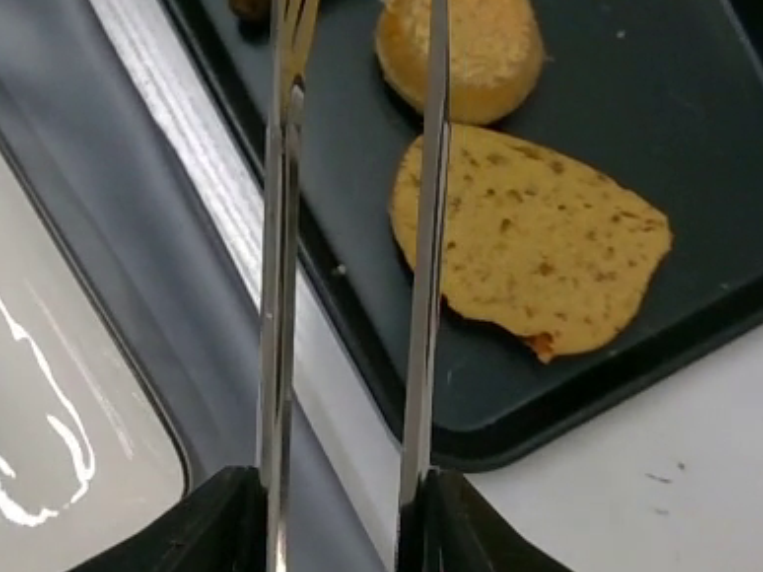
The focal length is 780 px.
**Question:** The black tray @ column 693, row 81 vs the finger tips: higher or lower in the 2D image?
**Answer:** higher

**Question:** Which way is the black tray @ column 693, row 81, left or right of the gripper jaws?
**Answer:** right

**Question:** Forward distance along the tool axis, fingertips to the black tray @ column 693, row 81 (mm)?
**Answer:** 242

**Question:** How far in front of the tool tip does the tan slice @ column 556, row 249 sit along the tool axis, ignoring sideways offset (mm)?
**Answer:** 160

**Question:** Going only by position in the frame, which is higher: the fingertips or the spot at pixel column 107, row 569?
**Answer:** the fingertips

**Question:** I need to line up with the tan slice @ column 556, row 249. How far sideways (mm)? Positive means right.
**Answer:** +79

